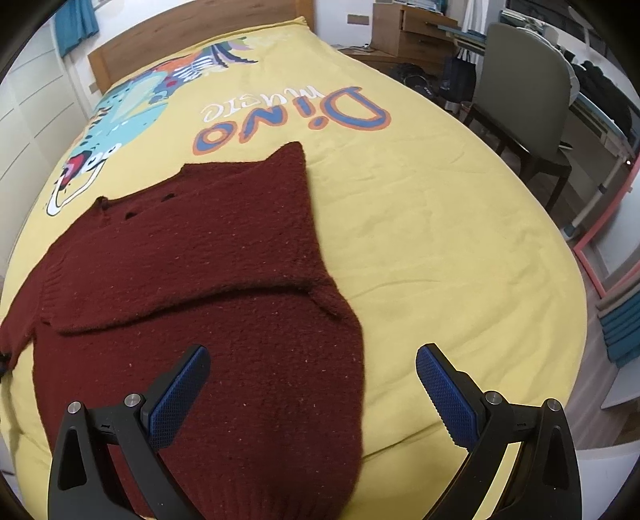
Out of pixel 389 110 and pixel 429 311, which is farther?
pixel 389 110

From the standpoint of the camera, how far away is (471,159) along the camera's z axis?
0.32 m

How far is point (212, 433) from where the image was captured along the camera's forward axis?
0.532ft

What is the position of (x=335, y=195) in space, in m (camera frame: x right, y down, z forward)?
(0.024, -0.090, 0.278)

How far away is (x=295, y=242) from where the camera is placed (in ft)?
0.73

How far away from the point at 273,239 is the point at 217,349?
11.4 centimetres

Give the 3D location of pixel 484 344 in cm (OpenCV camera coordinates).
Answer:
(16.3, 6.9, 19.1)

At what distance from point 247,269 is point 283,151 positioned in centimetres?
14.8

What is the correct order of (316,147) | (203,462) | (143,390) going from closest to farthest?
1. (203,462)
2. (143,390)
3. (316,147)

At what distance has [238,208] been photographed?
258 millimetres

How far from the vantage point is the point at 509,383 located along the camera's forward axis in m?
0.17

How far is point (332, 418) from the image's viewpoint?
0.562ft

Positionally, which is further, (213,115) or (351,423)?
(213,115)

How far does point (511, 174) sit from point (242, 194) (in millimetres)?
452

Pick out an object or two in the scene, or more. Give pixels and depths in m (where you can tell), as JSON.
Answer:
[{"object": "dark red knitted sweater", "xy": [192, 280], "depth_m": 0.222}, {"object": "grey chair", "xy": [524, 100]}, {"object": "yellow bed cover", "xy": [440, 239], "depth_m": 0.246}, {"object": "wooden headboard", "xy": [192, 36]}]

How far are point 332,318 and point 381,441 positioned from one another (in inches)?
4.61

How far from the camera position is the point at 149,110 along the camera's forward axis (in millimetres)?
554

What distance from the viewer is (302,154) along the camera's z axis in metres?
0.27
